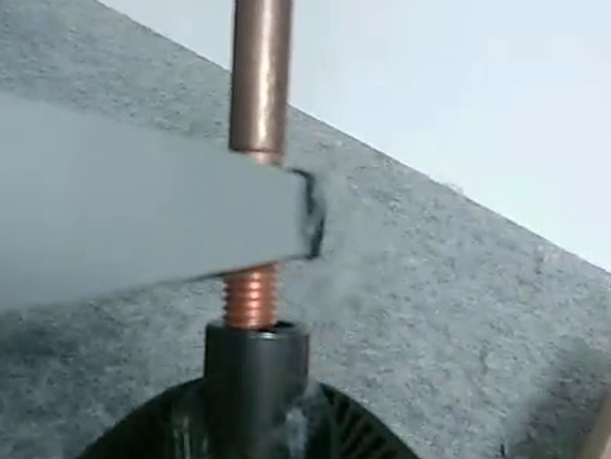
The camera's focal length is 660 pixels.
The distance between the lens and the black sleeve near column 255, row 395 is eleven centimetres.
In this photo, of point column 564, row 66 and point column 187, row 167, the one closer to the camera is point column 187, row 167.
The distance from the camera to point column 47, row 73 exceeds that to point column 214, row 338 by thirty-seven centimetres.
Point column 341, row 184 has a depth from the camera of forty-six centimetres.
